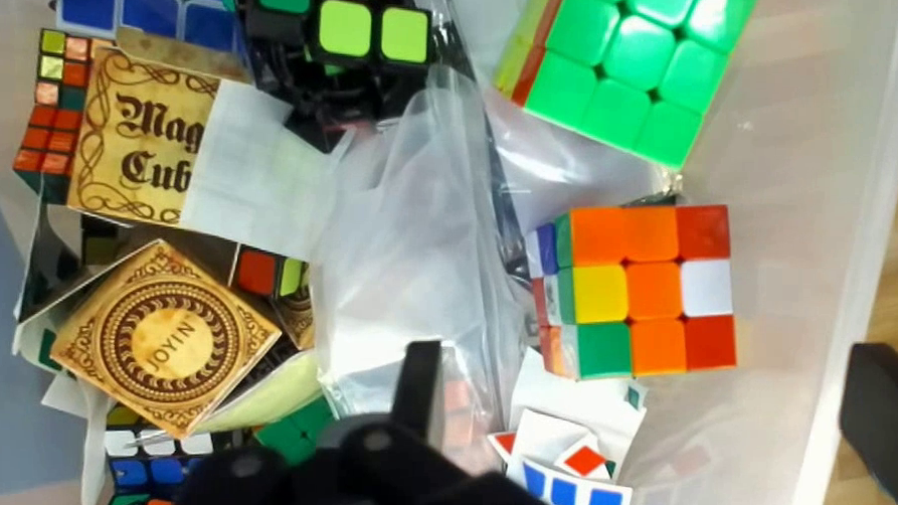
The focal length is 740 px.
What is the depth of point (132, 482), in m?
0.377
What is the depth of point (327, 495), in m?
0.111
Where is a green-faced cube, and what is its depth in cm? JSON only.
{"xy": [279, 3], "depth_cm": 21.7}
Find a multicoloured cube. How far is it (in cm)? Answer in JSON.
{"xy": [632, 23], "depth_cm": 21.2}
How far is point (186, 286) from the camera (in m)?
0.273
